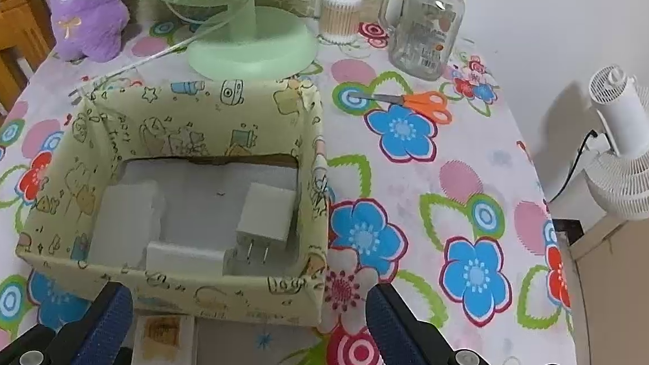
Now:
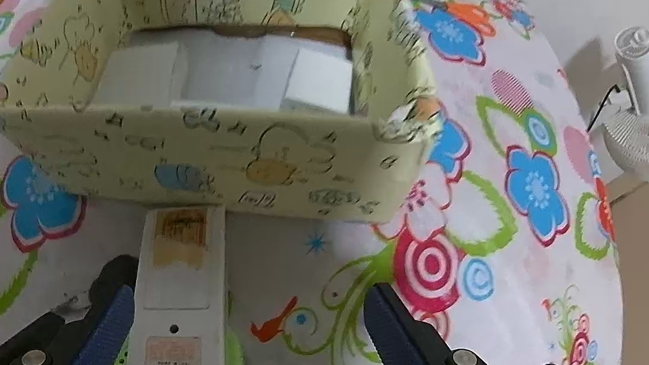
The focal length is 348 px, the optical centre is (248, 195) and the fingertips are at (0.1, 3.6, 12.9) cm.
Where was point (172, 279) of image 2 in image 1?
out of view
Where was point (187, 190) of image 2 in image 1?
[163, 307]
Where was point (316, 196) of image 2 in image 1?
[252, 315]
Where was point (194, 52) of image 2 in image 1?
[170, 184]
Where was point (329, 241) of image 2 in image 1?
[274, 338]
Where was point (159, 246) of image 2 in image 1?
[146, 345]
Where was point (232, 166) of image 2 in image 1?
[185, 301]
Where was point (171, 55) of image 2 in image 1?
[151, 192]
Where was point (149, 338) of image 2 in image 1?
out of view
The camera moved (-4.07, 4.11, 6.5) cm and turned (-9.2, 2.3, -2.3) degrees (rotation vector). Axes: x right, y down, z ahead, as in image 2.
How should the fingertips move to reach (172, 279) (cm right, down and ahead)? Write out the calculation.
Same point in image 1: out of view, so can't triangulate
Estimated depth ≈ 16.1 cm
Right of the camera ≈ -3.6 cm
Down from the camera ≈ 4.1 cm
Offset = (right, down, depth) − fingertips = (-3.6, 4.1, 16.1) − (0.1, 3.6, 12.9) = (-3.7, 0.5, 3.2) cm
Would the fingertips close on that exact spot? no
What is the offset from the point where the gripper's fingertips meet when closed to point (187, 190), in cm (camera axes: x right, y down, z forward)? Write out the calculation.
Same point in image 1: (163, 307)
Lens distortion: too large to triangulate
Estimated depth ≈ 17.1 cm
Right of the camera = (x − centre x) × depth ÷ focal length = (187 − 248) × 17.1 ÷ 348 = -3.0 cm
Down from the camera = (y − centre y) × depth ÷ focal length = (190 − 195) × 17.1 ÷ 348 = -0.2 cm
Offset = (right, down, depth) − fingertips = (-3.0, -0.2, 17.1) − (0.1, 3.6, 12.9) = (-3.1, -3.8, 4.2) cm
Would the fingertips close on that exact spot? no
